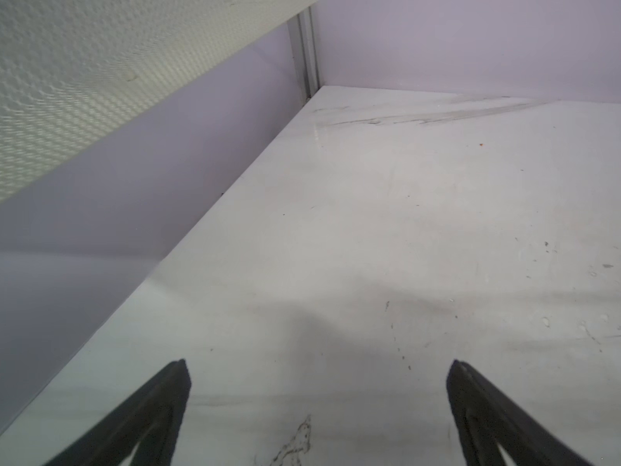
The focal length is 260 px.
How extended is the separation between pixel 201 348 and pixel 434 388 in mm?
155

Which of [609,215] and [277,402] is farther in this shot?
[609,215]

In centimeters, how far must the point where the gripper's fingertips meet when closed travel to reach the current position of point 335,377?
7.8

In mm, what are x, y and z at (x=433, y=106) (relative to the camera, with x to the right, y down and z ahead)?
(163, -157, 338)

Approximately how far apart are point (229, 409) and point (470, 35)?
45.1 cm

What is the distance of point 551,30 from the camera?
0.934ft

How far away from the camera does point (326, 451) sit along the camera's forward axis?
0.467ft

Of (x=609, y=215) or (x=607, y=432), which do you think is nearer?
(x=607, y=432)

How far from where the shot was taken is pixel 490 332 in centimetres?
16.1

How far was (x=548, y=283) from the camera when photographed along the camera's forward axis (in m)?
0.173

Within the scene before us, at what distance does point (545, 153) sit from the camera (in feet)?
0.814

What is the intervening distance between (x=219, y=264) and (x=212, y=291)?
0.026 metres

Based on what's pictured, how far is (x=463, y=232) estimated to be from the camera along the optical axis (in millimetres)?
210

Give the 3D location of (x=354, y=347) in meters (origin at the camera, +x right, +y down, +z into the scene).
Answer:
(0.029, 0.070, 0.172)

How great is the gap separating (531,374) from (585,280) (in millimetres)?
79

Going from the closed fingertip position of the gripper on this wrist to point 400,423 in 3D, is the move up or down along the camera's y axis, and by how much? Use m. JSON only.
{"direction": "down", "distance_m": 0.048}

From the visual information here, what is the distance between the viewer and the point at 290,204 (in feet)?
0.887

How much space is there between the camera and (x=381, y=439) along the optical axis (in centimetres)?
14.0

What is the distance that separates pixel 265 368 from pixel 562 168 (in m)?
0.302

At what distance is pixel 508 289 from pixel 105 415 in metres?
0.278

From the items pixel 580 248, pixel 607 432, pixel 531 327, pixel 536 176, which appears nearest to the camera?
pixel 607 432

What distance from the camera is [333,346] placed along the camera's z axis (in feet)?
0.573

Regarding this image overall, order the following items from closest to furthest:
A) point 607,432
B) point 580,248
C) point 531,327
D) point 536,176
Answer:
1. point 607,432
2. point 531,327
3. point 580,248
4. point 536,176

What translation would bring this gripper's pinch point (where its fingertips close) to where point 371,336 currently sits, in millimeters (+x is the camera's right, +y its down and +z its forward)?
(38, 15, 80)

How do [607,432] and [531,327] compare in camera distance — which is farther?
[531,327]

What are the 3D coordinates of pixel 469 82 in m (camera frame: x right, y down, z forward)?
(0.224, -0.198, 0.356)

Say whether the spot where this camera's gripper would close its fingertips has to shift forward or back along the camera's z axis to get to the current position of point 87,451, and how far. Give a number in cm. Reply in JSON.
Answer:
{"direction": "back", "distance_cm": 3.2}
